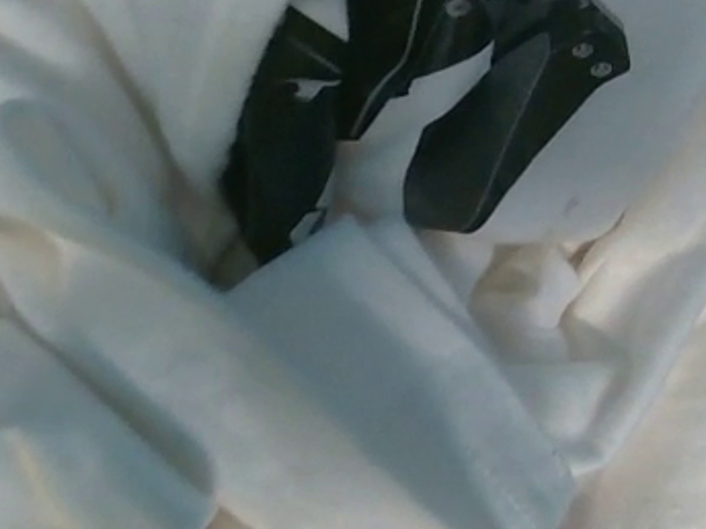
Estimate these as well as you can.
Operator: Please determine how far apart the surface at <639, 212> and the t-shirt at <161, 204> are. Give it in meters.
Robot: 0.094
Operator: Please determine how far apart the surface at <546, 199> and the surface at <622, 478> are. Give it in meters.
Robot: 0.079
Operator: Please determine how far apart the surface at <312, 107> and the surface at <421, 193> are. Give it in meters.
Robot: 0.026
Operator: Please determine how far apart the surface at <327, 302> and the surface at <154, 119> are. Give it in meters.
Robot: 0.043
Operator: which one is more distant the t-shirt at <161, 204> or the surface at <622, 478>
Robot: surface at <622, 478>
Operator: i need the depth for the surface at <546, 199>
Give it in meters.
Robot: 0.147
